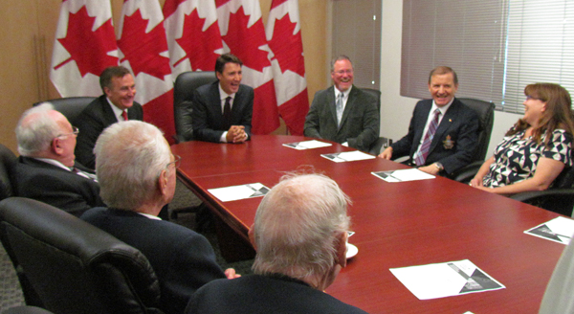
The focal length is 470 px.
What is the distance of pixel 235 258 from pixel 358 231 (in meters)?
1.59

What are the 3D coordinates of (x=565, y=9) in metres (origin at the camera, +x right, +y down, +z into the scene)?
(1.91, -1.01, 3.23)

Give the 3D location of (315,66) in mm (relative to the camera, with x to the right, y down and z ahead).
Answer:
(369, -1181, 6156)

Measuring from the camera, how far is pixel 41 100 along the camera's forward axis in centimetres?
487

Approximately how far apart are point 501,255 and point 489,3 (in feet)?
9.62

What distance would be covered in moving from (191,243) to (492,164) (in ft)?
7.98

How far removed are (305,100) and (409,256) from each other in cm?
426

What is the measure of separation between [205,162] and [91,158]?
0.91 m

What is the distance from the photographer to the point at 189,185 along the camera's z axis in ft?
8.76

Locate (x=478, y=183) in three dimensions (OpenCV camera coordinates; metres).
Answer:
(1.25, 0.17, 3.08)

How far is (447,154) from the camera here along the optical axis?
3389 millimetres

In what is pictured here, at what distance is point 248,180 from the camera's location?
2.57m

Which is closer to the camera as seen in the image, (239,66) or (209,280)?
(209,280)

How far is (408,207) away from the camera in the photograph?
208 cm

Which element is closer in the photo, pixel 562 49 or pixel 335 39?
pixel 562 49

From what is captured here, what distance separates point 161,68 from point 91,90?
729 millimetres

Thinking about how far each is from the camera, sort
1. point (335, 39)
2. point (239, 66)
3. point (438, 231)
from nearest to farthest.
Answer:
point (438, 231), point (239, 66), point (335, 39)

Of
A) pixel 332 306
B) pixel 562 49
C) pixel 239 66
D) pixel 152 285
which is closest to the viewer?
pixel 332 306

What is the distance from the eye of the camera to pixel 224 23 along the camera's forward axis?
539cm

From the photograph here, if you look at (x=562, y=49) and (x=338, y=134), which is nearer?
(x=562, y=49)

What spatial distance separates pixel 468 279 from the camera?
4.53 feet

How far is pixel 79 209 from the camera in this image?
1.98 meters

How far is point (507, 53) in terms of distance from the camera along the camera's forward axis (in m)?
3.73
